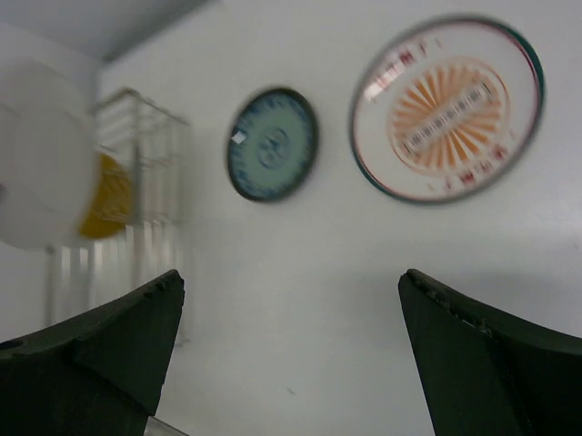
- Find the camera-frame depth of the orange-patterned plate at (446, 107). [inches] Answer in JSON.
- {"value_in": 13.5}
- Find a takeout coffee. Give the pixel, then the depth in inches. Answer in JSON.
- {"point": null, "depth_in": null}
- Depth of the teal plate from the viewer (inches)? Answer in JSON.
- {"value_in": 18.4}
